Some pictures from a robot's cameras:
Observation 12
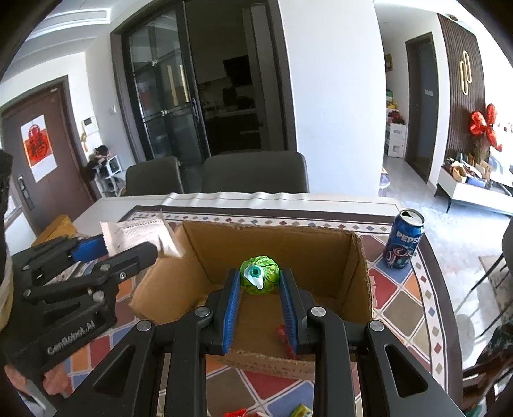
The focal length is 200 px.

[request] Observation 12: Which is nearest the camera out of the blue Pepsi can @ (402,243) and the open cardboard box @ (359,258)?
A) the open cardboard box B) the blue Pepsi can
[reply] A) the open cardboard box
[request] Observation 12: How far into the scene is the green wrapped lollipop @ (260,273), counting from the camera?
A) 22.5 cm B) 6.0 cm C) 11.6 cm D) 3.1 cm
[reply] C) 11.6 cm
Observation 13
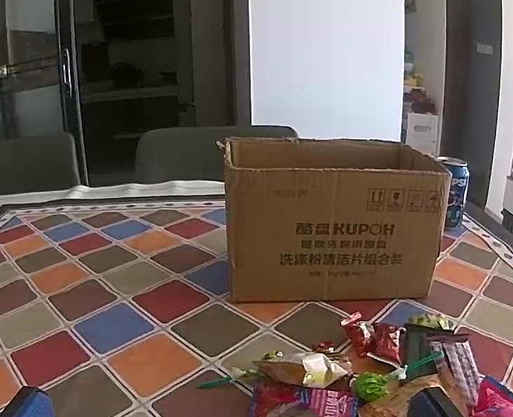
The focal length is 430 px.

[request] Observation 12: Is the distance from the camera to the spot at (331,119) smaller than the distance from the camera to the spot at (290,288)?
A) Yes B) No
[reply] B) No
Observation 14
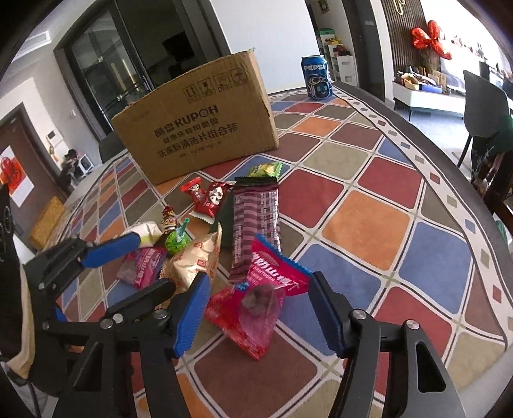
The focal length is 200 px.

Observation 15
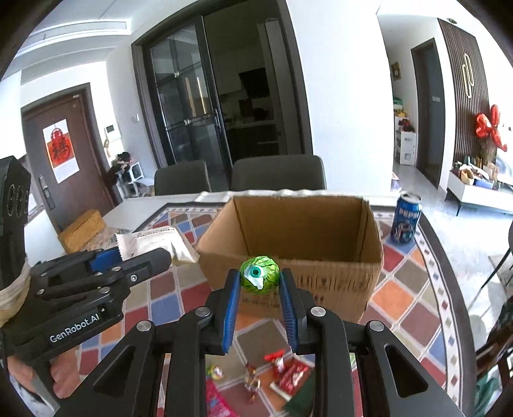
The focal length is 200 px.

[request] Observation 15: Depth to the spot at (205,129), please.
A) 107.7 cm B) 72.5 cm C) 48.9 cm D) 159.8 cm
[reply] D) 159.8 cm
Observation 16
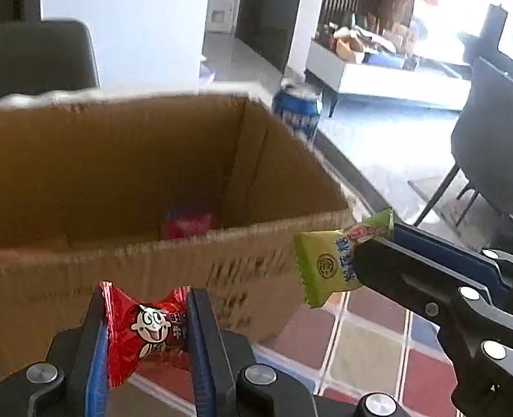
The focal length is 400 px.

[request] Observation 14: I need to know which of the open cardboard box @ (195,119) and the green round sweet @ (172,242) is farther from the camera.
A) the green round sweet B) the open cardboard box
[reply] B) the open cardboard box
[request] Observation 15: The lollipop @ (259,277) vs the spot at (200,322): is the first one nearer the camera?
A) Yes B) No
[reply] B) No
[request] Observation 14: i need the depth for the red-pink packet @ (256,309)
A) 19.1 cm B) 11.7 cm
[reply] B) 11.7 cm
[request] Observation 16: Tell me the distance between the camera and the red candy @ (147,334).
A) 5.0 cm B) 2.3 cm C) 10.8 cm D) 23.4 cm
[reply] C) 10.8 cm
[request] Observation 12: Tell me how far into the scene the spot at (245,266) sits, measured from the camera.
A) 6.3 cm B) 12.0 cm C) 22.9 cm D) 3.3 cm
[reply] B) 12.0 cm
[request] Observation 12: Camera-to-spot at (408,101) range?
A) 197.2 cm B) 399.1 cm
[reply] A) 197.2 cm
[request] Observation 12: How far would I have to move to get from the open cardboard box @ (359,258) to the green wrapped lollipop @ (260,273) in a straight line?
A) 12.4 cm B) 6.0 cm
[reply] A) 12.4 cm
